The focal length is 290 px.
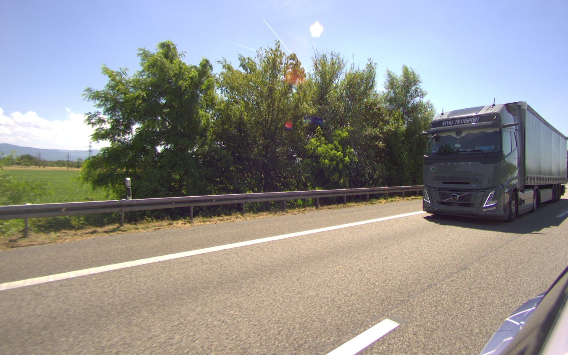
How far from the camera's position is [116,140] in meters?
11.1

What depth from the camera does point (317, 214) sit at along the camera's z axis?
1085cm

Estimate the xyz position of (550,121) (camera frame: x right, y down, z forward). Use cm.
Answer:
(1273, -240, 1385)

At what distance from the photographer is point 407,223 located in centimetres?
877

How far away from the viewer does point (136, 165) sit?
1252 cm

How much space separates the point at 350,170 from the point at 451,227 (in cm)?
1221

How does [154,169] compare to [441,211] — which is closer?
[441,211]

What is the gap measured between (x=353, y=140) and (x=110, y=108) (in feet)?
47.8

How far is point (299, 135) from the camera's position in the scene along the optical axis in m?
16.3

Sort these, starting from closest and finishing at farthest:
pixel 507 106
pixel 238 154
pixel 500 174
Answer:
1. pixel 500 174
2. pixel 507 106
3. pixel 238 154

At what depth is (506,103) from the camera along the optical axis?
9.55 m

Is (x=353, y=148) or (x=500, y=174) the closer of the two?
(x=500, y=174)

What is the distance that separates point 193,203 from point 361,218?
5464 mm

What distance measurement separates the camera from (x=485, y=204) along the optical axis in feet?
29.6

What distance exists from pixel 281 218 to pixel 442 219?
520 cm

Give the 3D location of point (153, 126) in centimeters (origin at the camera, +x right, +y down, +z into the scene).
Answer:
(-490, -177, 1140)

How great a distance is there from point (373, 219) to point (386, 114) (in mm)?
16521

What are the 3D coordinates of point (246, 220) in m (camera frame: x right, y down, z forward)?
(-1.08, 1.44, 9.41)

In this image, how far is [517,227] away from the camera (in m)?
8.18

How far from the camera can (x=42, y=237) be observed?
6.75m

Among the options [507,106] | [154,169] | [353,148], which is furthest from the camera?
[353,148]

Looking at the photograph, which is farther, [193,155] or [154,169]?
[193,155]

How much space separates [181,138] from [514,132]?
466 inches
